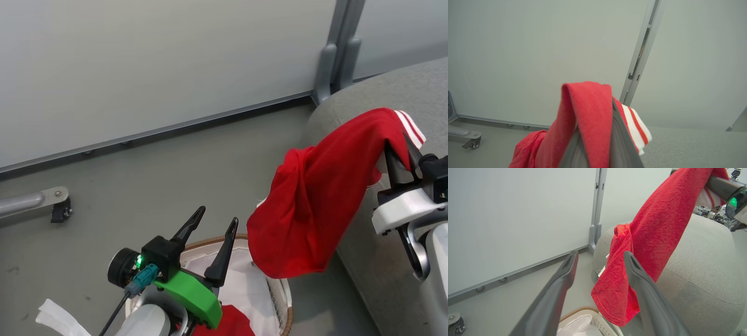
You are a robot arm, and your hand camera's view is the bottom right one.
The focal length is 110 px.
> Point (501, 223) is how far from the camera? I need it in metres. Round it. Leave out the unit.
0.44
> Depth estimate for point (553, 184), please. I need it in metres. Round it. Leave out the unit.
0.51
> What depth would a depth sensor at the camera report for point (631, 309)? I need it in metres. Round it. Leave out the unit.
0.26
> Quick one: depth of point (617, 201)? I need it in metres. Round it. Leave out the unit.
0.86
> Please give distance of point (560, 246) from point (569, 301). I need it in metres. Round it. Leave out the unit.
0.33
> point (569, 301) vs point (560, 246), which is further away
point (560, 246)
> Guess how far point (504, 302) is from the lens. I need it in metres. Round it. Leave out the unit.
0.51
